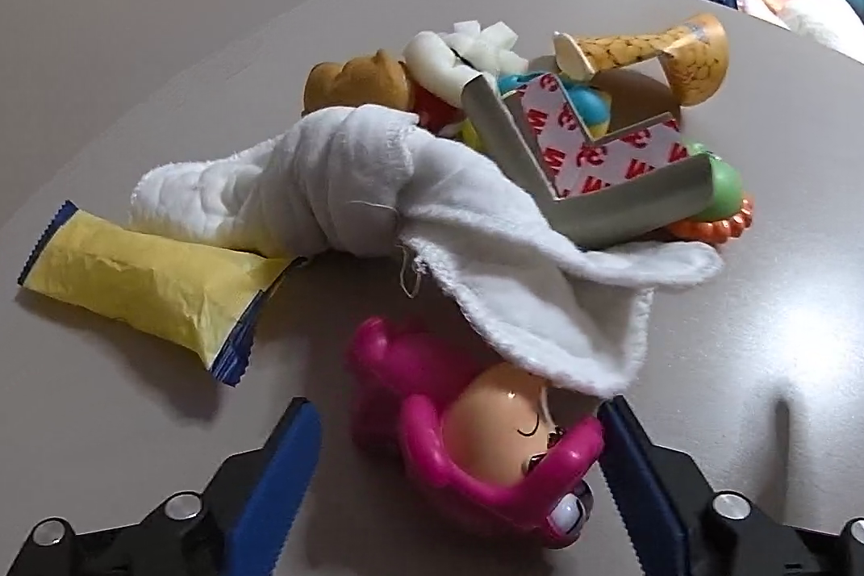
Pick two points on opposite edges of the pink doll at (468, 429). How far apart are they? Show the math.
Physical span ≈ 3.2 cm
Edges: (439, 507), (493, 366)
Apparent span = √((493 − 439)² + (507 − 366)²) = 151 px
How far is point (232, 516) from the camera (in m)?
0.070
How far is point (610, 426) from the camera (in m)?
0.099
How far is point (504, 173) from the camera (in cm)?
13.9
